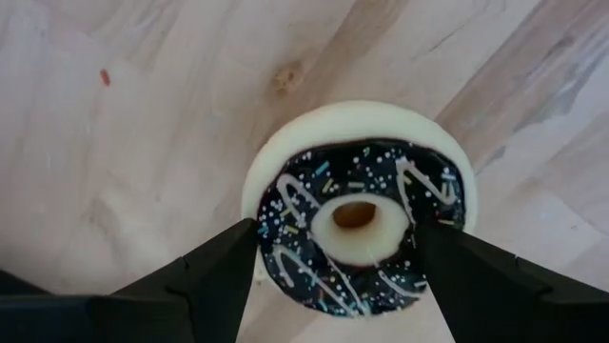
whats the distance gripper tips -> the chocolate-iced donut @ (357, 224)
0.9 cm

